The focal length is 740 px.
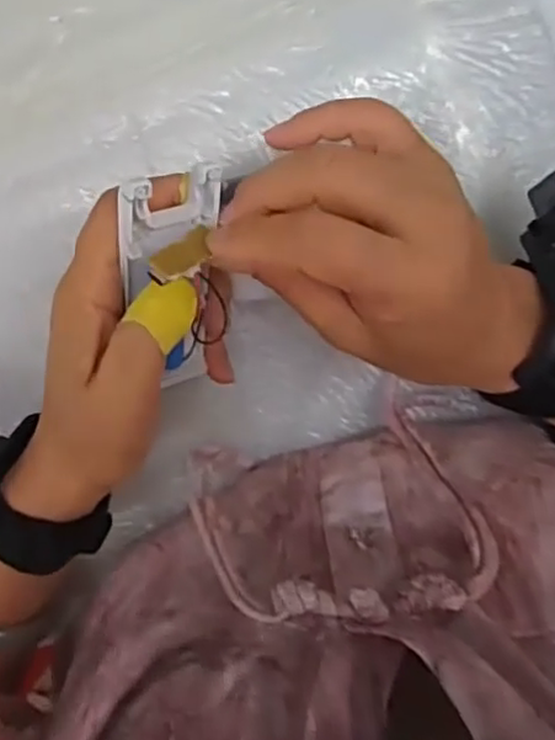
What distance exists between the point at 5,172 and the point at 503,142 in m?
0.247

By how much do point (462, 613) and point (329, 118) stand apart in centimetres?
17.9

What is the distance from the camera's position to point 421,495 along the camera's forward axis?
339 mm

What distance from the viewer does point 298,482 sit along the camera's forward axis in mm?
369

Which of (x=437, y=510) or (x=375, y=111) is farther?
(x=437, y=510)

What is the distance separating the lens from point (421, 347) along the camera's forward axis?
284mm

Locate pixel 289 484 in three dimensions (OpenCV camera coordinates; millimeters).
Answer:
(3, 49, 368)

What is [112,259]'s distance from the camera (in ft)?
0.894

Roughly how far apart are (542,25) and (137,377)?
255 mm

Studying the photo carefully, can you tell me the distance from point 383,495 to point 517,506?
0.054m

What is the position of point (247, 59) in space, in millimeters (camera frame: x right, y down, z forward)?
(-13, -155, 354)

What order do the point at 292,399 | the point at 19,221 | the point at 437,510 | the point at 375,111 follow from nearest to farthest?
the point at 375,111 < the point at 437,510 < the point at 19,221 < the point at 292,399

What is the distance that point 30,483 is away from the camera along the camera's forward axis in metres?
0.304

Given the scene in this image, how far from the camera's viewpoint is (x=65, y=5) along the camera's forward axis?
13.40 inches

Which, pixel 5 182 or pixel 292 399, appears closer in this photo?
pixel 5 182

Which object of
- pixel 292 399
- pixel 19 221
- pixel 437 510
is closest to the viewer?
pixel 437 510

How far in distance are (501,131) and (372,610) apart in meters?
0.218

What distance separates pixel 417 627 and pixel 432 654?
0.022 meters

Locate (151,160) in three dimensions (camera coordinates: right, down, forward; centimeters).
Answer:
(-6.3, -10.6, 36.1)

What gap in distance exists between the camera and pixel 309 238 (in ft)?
0.843

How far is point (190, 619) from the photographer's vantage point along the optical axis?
315 mm

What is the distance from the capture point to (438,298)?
251mm
